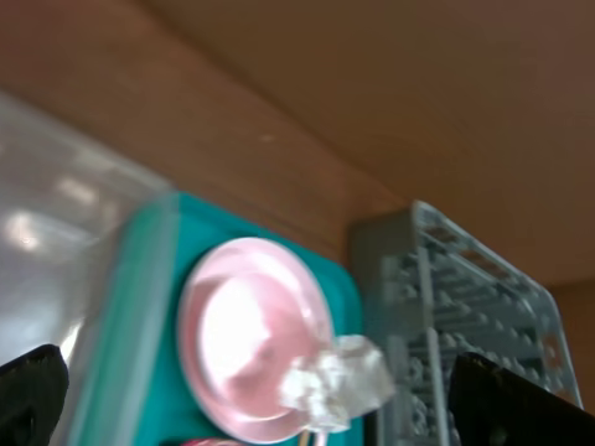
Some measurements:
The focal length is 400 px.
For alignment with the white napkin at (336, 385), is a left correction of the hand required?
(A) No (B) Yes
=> A
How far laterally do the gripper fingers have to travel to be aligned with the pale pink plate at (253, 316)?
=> left 0.5 centimeters
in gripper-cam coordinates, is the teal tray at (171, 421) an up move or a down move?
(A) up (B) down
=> B
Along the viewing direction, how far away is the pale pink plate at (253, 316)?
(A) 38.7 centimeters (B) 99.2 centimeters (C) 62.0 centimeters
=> A
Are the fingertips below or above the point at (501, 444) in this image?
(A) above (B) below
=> A
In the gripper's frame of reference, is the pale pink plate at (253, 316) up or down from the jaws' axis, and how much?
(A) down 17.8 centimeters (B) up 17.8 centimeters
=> A
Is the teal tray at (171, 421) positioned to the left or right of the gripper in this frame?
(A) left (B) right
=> A
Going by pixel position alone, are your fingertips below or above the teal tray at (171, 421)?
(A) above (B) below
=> A
